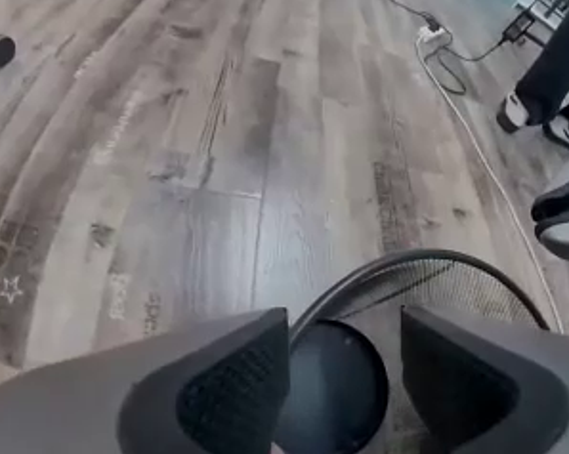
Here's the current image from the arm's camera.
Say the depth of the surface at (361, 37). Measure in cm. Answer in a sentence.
In camera coordinates, the surface at (361, 37) has a depth of 73.6 cm.
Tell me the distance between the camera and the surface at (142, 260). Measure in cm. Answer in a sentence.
Along the camera's viewing axis, the surface at (142, 260) is 39.6 cm out.
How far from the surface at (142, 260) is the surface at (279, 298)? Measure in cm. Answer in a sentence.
distance from the surface at (279, 298) to the surface at (142, 260) is roughly 19.4 cm
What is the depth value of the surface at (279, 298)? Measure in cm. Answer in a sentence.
The z-distance from the camera to the surface at (279, 298) is 41.4 cm.
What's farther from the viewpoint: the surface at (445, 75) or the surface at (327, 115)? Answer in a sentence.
In terms of distance to the camera, between the surface at (445, 75) and the surface at (327, 115) the larger belongs to the surface at (445, 75).
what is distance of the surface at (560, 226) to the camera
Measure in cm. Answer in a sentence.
The depth at the surface at (560, 226) is 11.0 cm.
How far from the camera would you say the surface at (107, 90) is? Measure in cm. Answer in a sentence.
The image puts the surface at (107, 90) at a depth of 48.1 cm.
